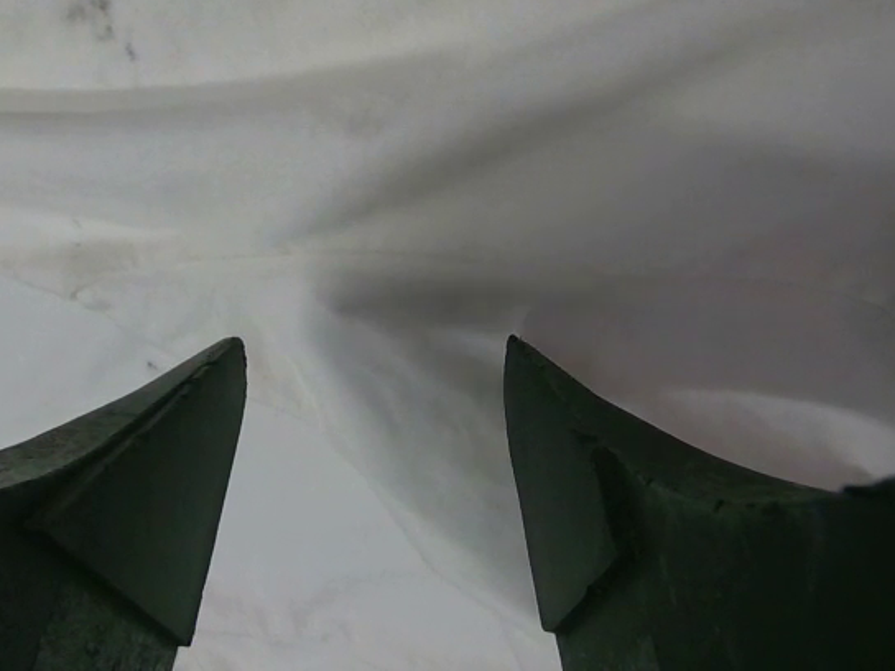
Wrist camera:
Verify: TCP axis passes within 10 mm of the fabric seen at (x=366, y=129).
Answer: no
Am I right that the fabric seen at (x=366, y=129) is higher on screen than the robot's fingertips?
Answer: Yes.
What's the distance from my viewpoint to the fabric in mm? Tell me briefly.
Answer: Roughly 154 mm from the viewpoint.
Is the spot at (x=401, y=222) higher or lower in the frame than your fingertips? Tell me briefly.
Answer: In the frame, the spot at (x=401, y=222) appears higher than the fingertips.
